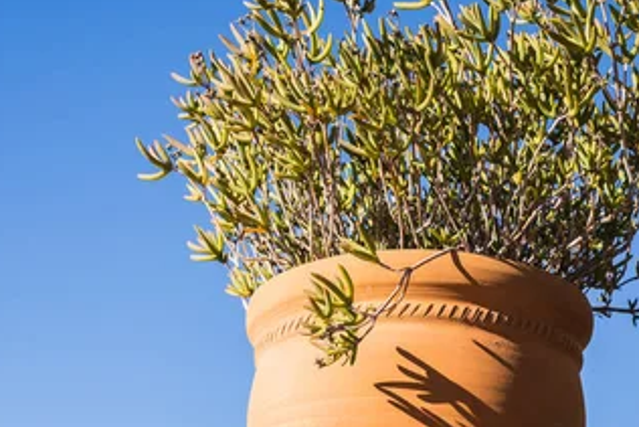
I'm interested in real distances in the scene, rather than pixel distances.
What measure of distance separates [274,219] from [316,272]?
326 millimetres

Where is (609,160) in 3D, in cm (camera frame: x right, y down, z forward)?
(57, -10, 277)

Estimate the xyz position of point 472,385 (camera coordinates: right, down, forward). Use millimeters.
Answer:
(262, 295, 2419)

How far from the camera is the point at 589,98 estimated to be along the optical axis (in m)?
2.67

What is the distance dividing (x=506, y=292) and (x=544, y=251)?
0.31m

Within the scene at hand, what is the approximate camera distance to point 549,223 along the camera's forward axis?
2.79 metres

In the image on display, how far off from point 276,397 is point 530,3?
923 millimetres

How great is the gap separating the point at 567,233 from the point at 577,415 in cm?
38

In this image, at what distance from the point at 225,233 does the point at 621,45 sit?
0.88 m

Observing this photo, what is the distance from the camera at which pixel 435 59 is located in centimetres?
265

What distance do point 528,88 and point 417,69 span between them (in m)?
0.22

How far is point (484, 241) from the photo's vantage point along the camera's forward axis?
8.90ft

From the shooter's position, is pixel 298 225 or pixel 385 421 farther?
pixel 298 225

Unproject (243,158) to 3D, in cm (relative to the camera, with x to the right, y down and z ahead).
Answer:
(-15, -11, 282)

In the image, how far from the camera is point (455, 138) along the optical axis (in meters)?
2.76

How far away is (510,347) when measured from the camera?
248 cm

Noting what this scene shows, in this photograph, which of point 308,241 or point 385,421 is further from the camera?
point 308,241

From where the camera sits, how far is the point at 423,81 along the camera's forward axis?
8.57ft

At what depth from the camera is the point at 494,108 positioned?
274 cm

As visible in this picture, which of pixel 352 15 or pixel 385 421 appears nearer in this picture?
pixel 385 421

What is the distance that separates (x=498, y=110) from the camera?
2.73m
